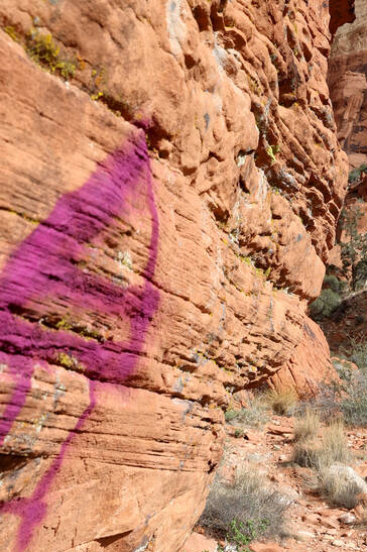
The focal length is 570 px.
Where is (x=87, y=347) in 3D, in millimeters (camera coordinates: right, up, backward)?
(-303, -239, -1873)

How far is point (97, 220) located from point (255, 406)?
763 cm

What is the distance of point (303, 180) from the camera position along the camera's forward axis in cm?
455

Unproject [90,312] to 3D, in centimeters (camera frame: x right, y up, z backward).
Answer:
(-29, -12, -185)

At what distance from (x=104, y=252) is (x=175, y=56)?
0.92 meters

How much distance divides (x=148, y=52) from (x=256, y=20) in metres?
1.55

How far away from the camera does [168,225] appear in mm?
2260

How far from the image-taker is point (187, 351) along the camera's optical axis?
247 cm

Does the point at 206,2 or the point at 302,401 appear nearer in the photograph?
the point at 206,2

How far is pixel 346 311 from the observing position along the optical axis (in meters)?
21.6

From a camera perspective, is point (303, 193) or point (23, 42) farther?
point (303, 193)

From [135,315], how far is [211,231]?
82 centimetres

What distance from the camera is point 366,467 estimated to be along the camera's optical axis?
7.24 meters

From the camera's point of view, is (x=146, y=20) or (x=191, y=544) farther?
(x=191, y=544)

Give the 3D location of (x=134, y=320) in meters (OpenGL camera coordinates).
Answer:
(-0.17, -0.17, -2.07)

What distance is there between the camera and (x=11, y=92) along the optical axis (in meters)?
1.61

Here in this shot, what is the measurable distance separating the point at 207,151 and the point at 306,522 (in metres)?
4.91

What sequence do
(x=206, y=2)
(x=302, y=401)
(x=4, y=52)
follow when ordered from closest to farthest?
(x=4, y=52) < (x=206, y=2) < (x=302, y=401)

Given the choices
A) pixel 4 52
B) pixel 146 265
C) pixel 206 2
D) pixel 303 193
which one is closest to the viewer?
pixel 4 52

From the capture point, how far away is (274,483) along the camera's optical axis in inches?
265

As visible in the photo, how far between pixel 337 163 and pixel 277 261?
7.66 feet

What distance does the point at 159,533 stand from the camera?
95.3 inches

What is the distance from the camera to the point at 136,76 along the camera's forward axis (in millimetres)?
2082
